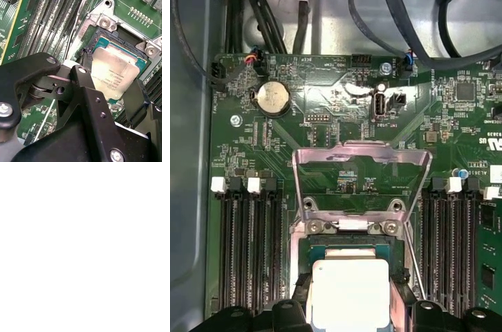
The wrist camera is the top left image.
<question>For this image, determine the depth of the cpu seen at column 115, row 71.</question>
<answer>~0.151 metres</answer>
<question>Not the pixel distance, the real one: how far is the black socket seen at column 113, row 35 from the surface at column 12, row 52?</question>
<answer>~0.084 metres</answer>
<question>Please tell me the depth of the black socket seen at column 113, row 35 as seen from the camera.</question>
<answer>~0.146 metres</answer>
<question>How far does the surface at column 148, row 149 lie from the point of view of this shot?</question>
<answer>~0.083 metres</answer>
